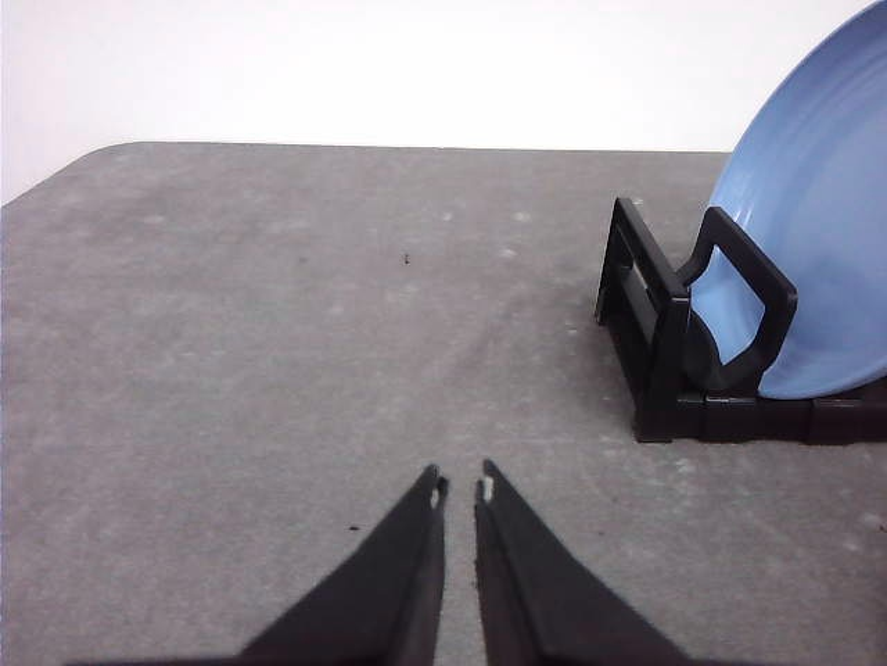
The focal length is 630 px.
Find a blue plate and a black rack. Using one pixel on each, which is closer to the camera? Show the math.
Blue plate: pixel (801, 183), depth ≈ 35.7 cm
Black rack: pixel (690, 396), depth ≈ 30.3 cm
Compare the depths: 30.3 < 35.7
Closer to the camera: black rack
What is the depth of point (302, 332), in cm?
38.3
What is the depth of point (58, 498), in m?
0.269
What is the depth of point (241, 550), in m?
0.248
